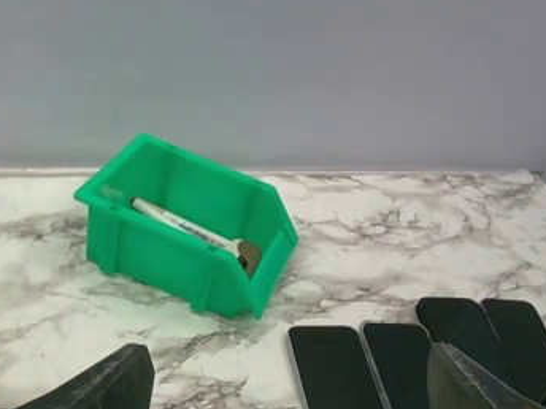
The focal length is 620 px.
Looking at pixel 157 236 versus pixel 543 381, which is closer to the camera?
pixel 157 236

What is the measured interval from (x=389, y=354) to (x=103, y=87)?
38.3cm

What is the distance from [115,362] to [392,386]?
0.445 meters

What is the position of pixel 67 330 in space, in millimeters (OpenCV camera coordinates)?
(-168, 104, 512)

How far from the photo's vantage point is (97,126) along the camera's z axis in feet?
2.202

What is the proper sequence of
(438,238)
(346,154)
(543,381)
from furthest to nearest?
(346,154), (438,238), (543,381)

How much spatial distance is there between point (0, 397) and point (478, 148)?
0.703 meters

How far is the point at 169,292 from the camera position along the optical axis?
0.571m

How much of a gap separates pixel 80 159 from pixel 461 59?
467 millimetres

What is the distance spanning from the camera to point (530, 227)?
828 mm

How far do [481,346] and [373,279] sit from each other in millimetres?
132

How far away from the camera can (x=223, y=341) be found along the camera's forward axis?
1.774ft

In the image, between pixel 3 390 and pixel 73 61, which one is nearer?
pixel 3 390

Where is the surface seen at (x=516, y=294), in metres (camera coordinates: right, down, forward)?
(0.285, 0.104, 0.702)

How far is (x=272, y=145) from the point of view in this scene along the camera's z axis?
30.16 inches

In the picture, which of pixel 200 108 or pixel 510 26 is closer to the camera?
pixel 200 108

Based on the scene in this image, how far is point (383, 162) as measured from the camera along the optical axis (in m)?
0.850

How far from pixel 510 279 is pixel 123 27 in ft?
1.653

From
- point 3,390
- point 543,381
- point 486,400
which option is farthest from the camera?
point 543,381

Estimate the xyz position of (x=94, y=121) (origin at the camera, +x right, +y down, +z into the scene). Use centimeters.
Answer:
(-18.2, -8.3, 66.6)

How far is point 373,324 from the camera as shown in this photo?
23.23 inches

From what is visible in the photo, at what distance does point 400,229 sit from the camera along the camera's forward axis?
74.7cm

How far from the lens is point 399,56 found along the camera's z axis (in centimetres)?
74.4
